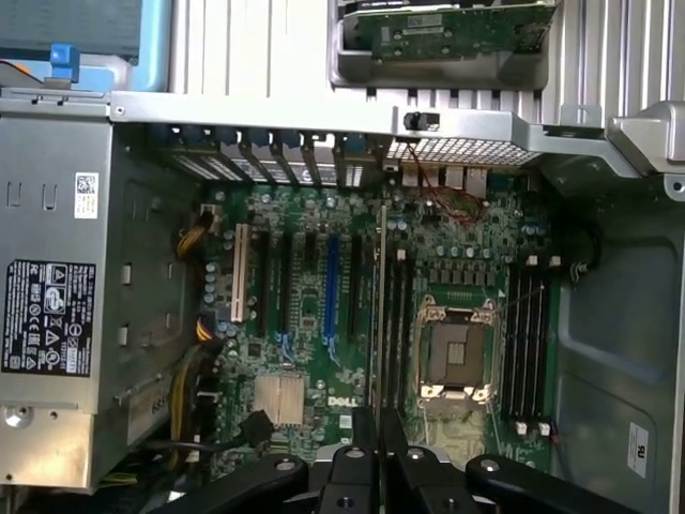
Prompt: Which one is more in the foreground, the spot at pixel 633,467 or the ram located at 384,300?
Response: spot at pixel 633,467

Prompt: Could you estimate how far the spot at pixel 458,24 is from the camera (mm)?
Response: 326

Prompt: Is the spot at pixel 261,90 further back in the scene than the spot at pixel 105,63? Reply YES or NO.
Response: YES

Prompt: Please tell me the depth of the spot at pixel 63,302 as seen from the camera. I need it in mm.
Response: 235

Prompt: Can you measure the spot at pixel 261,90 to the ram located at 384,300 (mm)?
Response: 231

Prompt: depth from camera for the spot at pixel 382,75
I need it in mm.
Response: 394

